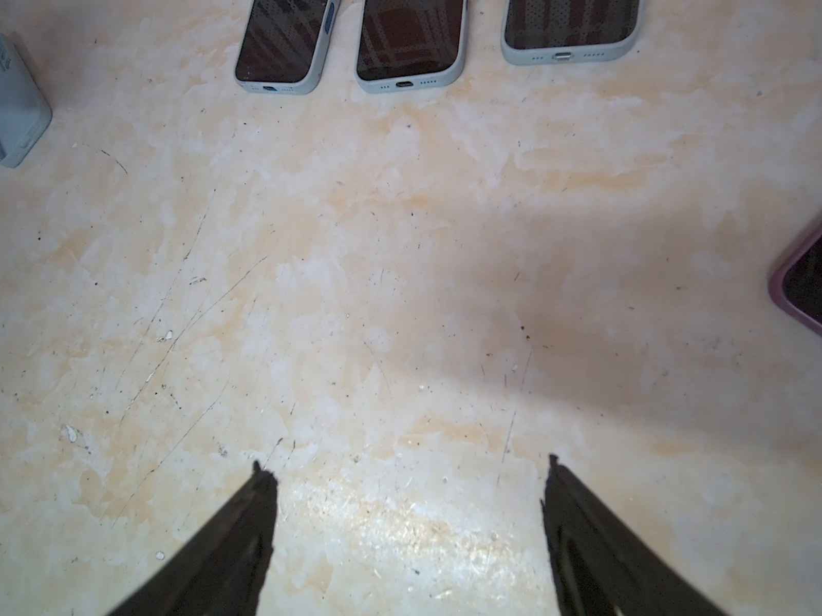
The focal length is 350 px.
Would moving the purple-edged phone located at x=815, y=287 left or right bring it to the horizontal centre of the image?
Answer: left
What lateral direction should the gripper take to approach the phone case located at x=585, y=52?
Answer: right
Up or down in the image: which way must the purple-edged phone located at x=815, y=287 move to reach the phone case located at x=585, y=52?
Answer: up
